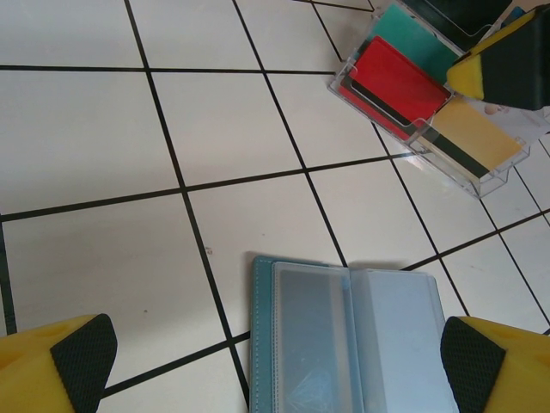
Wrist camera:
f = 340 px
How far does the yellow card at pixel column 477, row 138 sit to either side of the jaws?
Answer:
19.4 centimeters right
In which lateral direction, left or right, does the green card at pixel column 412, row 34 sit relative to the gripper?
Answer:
right
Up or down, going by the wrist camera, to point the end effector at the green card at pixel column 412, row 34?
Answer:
up
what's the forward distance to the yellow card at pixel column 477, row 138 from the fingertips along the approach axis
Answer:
25.5 centimeters
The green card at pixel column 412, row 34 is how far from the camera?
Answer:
29.5 centimeters
